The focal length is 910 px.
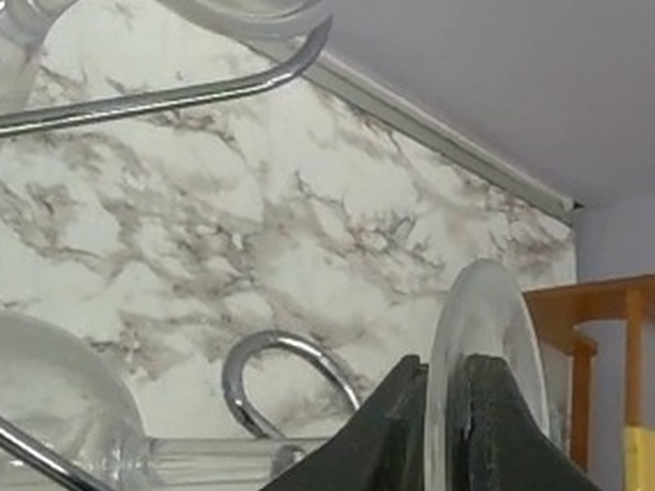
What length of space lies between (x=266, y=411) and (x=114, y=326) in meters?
0.130

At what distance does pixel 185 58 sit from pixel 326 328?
0.711ft

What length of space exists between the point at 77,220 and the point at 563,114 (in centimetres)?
47.5

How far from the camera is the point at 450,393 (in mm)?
122

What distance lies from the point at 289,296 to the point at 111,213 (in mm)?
151

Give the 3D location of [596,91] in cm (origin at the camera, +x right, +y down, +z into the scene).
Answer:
(23.9, -13.9, 78.4)

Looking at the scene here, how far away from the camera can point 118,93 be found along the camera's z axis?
0.584m

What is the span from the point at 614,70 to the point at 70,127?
0.443 metres

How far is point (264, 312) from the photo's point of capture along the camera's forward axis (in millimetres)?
646

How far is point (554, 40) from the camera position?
0.713 metres

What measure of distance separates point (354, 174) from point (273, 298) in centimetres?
14.3

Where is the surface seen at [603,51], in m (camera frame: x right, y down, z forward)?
(0.226, -0.160, 0.721)

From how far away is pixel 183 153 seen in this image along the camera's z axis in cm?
61.4

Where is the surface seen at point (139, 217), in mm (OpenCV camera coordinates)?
(-112, -17, 581)

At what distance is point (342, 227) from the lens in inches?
28.44

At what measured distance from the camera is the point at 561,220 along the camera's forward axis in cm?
101.5

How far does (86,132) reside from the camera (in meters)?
0.563

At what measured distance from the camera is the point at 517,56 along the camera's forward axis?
0.743 metres
